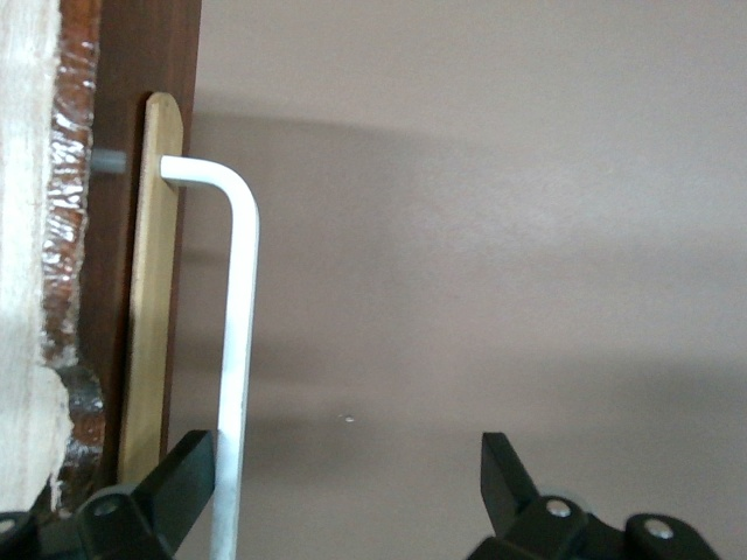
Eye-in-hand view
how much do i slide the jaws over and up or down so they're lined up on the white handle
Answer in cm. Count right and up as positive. (-5.0, 10.0)
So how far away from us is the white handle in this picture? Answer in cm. 14.3
